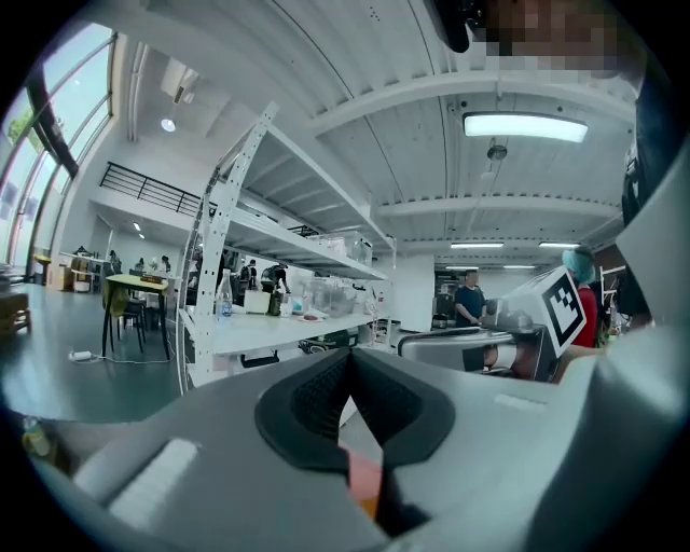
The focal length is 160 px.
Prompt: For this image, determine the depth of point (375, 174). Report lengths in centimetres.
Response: 211.0cm

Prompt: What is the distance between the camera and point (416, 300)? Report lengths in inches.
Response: 204.0in

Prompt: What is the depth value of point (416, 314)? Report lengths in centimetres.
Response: 508.9cm

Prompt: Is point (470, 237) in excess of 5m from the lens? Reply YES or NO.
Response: NO

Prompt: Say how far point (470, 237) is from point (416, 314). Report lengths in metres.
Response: 2.898m

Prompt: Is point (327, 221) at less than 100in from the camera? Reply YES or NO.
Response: YES

